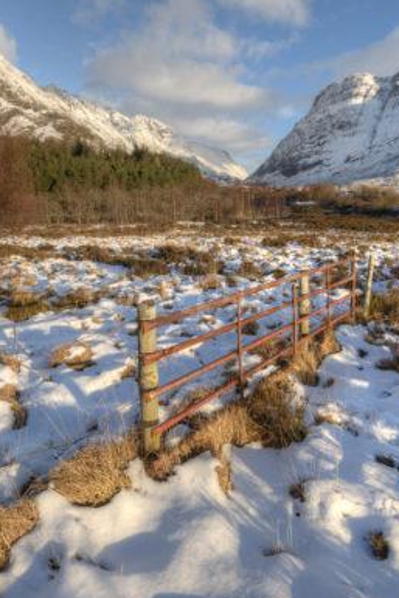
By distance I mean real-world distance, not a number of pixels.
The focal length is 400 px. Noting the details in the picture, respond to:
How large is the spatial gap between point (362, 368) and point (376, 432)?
187 cm

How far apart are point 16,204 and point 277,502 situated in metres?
11.5

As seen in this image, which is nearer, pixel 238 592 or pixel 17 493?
pixel 238 592

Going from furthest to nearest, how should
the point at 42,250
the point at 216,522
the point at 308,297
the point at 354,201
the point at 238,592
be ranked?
the point at 354,201 → the point at 42,250 → the point at 308,297 → the point at 216,522 → the point at 238,592

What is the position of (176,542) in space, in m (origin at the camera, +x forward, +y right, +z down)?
(3.19, -0.18, 1.94)

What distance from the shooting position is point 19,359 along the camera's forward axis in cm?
670

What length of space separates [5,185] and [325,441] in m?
10.9

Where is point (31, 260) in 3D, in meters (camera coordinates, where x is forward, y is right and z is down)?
(16.53, -6.80, -1.58)

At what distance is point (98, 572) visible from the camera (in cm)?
297

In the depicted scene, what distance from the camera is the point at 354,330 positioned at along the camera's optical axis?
307 inches

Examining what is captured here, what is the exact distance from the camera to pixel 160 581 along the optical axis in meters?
2.90

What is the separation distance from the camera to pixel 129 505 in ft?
11.6

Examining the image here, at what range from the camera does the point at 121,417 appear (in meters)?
4.84

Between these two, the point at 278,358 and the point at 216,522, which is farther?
the point at 278,358

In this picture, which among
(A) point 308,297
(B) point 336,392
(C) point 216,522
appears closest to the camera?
(C) point 216,522

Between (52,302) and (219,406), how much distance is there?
6.52m

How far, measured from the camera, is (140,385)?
393cm

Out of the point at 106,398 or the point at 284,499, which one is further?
the point at 106,398

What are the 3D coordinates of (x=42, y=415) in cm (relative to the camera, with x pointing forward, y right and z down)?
(519, -199, 149)

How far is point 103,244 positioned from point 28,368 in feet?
48.8

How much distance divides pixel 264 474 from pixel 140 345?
1775mm

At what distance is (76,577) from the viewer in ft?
9.56

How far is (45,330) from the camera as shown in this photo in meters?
8.17
